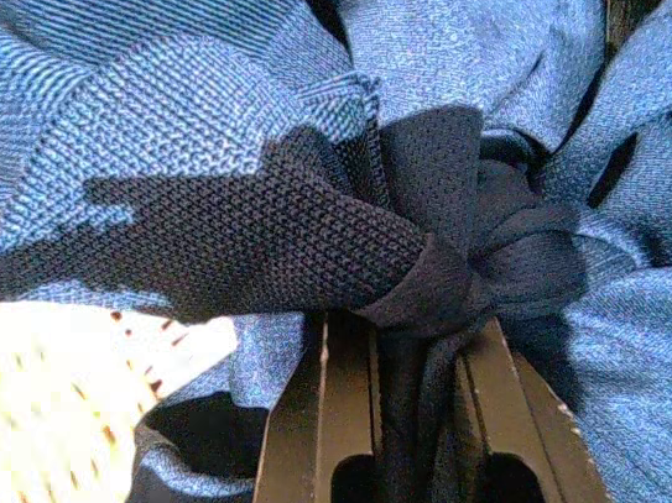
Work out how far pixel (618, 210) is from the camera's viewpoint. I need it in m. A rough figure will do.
approx. 0.10 m

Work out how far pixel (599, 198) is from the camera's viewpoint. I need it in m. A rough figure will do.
approx. 0.11 m

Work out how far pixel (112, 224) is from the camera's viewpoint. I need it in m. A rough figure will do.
approx. 0.07 m

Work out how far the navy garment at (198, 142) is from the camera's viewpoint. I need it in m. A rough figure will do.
approx. 0.07 m

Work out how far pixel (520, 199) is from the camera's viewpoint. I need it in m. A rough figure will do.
approx. 0.10 m

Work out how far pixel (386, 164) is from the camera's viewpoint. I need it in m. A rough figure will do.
approx. 0.09 m

